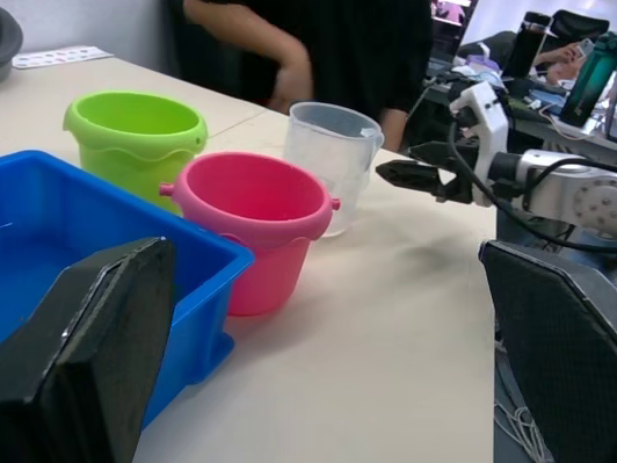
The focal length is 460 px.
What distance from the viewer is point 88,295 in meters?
0.068

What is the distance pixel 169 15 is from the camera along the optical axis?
98.5cm

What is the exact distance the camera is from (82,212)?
13.36 inches

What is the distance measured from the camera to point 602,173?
38.2cm

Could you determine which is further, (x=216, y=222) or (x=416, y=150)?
(x=416, y=150)

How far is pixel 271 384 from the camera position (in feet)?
1.004

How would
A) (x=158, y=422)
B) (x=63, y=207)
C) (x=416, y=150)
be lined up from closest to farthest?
1. (x=158, y=422)
2. (x=63, y=207)
3. (x=416, y=150)

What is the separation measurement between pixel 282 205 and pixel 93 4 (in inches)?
27.38

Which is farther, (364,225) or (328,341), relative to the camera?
(364,225)

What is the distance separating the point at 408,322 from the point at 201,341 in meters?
0.198

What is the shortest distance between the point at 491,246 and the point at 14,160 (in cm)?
33.3

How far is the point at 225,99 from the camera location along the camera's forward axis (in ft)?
2.706

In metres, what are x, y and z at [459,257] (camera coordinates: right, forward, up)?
(0.166, 0.499, -0.028)

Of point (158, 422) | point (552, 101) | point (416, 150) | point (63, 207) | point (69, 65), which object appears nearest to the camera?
point (158, 422)

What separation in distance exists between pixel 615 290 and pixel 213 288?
201mm

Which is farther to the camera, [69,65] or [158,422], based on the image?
[69,65]

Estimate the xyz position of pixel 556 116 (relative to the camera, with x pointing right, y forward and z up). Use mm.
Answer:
(644, 1162, 299)

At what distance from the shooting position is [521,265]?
84mm

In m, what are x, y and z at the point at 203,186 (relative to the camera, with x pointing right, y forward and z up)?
(-0.080, 0.348, 0.034)

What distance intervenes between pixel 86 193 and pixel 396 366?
0.263 meters

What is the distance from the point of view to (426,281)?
1.477ft

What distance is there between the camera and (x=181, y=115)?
1.486ft

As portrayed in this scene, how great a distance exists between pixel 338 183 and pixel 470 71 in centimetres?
99.0
